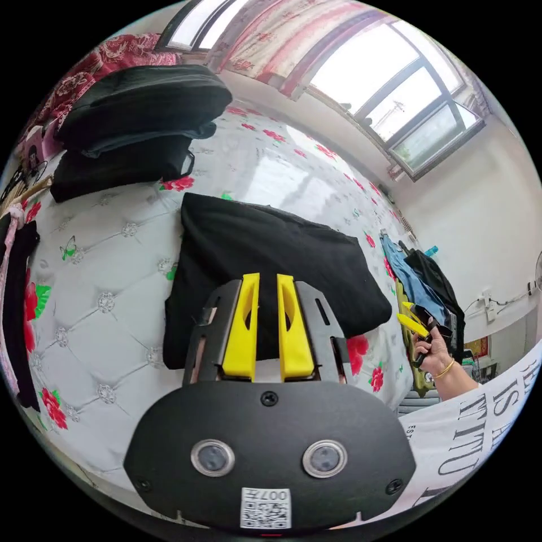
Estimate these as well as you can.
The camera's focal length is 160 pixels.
Give a pixel on a black long-sleeve shirt, and its distance along the optical axis in cm.
Answer: (x=265, y=259), 29.2cm
Judge whether the point at (x=328, y=142) lies more than 240cm away from the camera. Write 1 for yes and 0 for no.
Answer: 0
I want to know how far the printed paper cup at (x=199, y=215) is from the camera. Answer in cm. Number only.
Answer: printed paper cup not found
